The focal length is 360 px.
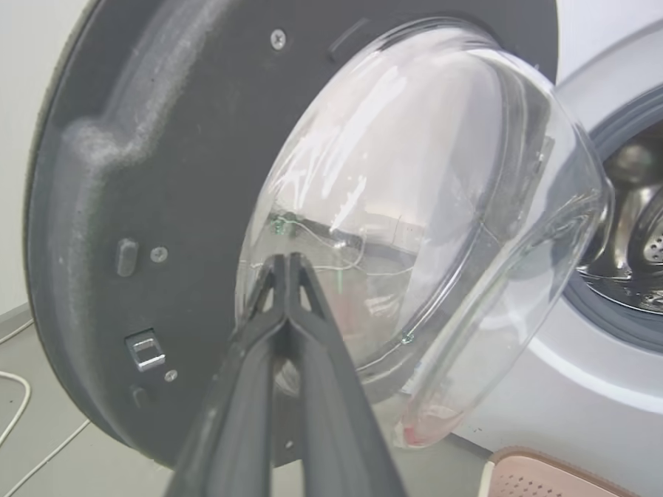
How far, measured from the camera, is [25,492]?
1.604ft

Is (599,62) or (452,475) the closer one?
(599,62)

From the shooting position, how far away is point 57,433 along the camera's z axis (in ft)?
1.889

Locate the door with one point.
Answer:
[156,170]

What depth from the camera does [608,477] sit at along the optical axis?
574mm

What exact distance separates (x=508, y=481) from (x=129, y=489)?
1.867ft

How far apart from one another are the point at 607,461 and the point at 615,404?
115 mm

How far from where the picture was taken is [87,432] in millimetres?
588

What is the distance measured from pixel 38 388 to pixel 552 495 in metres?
0.896

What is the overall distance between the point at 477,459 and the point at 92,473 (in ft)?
2.128

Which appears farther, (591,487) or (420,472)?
(420,472)

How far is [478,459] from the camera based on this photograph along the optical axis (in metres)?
0.660

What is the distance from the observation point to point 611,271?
2.712 feet

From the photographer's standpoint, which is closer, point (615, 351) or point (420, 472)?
point (615, 351)

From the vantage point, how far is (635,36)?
1.241 ft

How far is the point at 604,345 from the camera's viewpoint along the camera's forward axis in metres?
0.518

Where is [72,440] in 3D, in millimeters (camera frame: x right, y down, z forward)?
(-446, 334, 572)

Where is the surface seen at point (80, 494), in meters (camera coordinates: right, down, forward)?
(-0.383, 0.379, 0.505)
